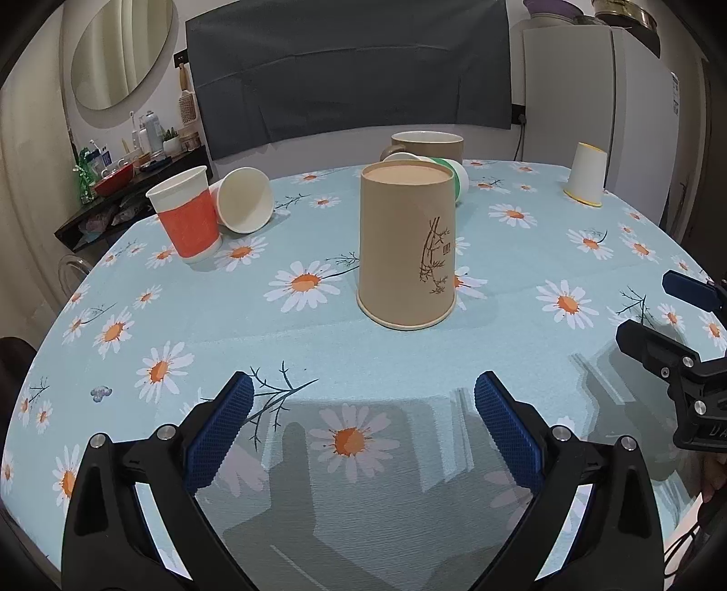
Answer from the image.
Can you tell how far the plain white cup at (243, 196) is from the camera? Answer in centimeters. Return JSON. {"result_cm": 28.2}
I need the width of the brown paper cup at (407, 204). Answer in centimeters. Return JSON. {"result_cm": 5.3}
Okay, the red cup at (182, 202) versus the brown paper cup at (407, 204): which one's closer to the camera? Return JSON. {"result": "brown paper cup"}
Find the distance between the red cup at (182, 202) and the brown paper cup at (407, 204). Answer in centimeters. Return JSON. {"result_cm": 21.6}
